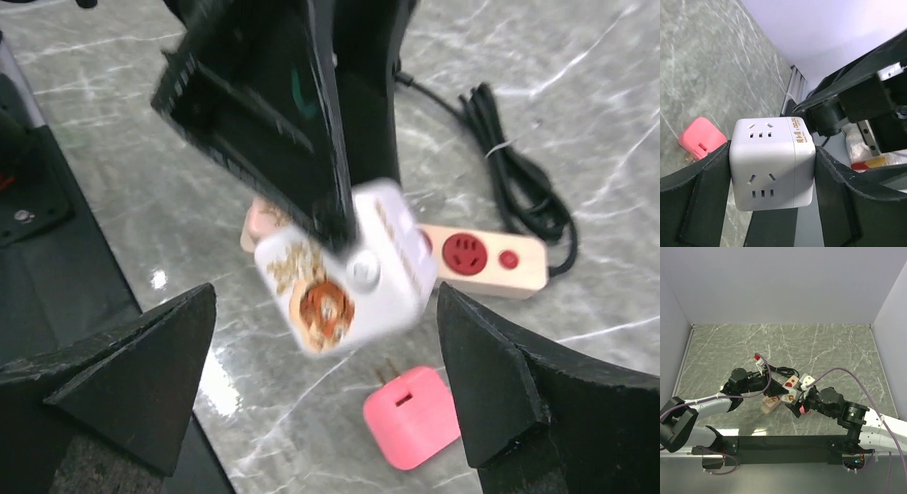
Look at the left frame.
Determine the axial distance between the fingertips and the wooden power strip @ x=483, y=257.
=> 12 cm from the fingertips.
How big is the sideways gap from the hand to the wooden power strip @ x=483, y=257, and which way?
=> I'd say 12 cm right.
